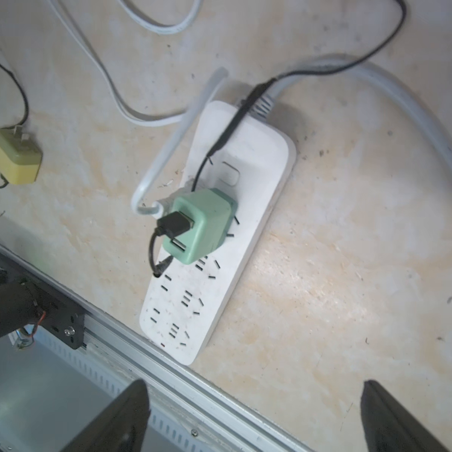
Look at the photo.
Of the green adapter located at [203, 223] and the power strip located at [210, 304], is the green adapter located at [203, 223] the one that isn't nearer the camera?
no
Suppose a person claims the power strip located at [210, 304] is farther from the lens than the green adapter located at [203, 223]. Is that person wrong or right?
right
